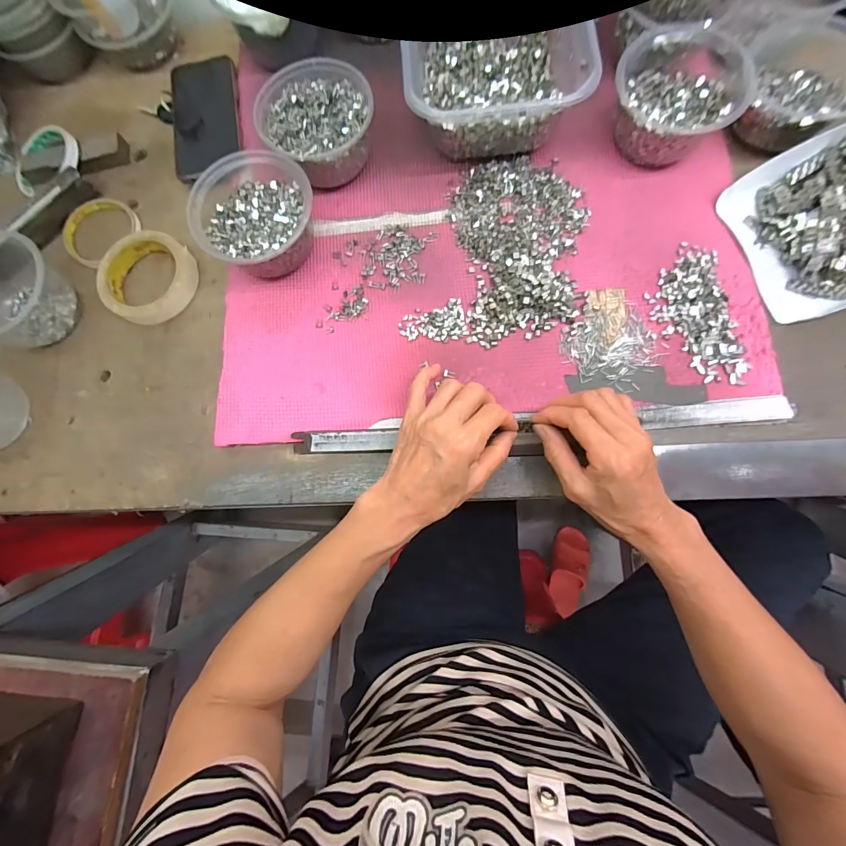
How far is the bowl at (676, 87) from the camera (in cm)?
38.0
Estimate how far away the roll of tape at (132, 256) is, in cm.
41.7
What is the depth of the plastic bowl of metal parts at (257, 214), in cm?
38.7
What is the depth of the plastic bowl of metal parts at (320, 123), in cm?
40.5
